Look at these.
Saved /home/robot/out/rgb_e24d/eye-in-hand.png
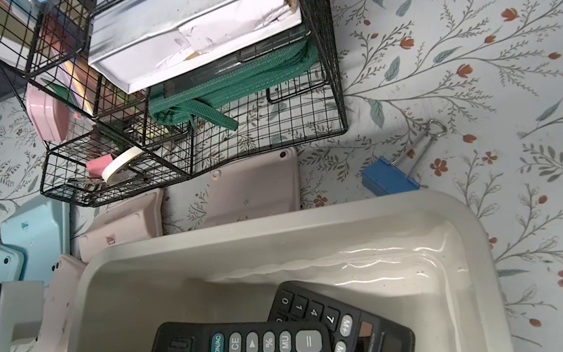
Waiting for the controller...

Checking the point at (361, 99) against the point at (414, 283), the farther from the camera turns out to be the point at (361, 99).
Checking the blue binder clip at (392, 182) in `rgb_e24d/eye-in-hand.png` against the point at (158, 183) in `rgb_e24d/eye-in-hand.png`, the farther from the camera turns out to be the point at (158, 183) in `rgb_e24d/eye-in-hand.png`.
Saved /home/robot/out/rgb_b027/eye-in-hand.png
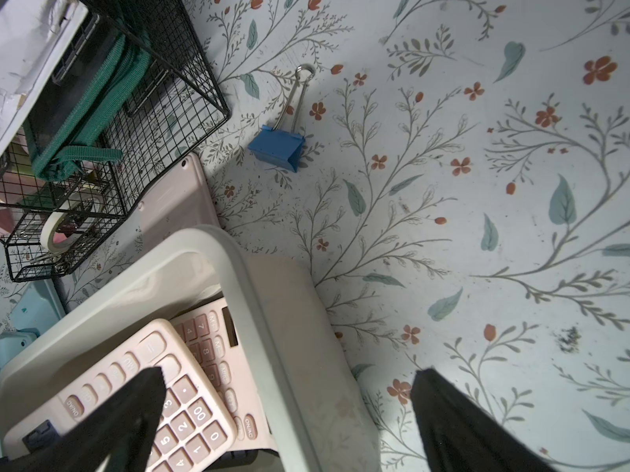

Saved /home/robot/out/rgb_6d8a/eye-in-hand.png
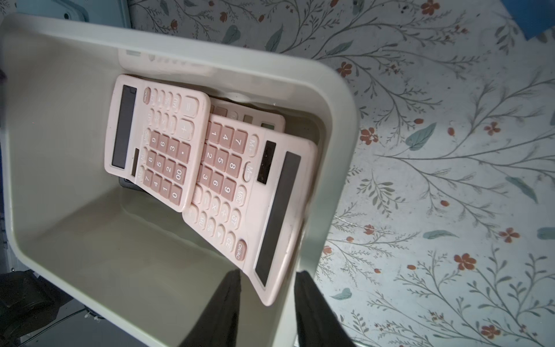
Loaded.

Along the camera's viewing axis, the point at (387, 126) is 21.6 centimeters out.
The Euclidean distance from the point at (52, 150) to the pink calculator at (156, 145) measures 10.7 centimeters.
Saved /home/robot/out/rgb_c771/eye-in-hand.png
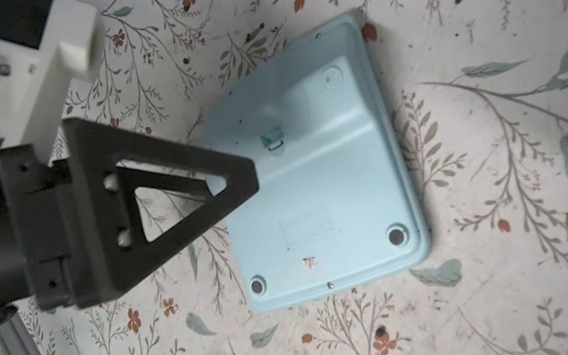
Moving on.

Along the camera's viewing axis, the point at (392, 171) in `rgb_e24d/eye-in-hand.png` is 33.2 centimeters out.
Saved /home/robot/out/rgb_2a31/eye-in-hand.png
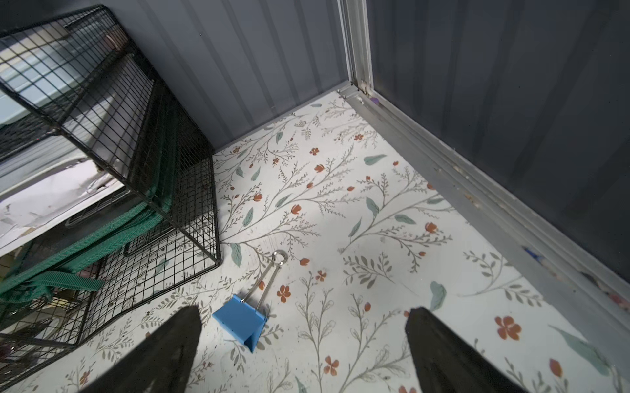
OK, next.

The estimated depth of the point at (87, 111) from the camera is 19.9 centimeters.
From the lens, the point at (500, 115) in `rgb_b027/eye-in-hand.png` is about 21.1 centimeters away.
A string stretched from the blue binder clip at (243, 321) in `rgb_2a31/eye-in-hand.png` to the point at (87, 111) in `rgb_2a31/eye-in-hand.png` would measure 23.7 centimeters.
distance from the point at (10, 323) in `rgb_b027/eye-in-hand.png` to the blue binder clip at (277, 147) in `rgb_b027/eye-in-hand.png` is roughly 70.5 centimeters
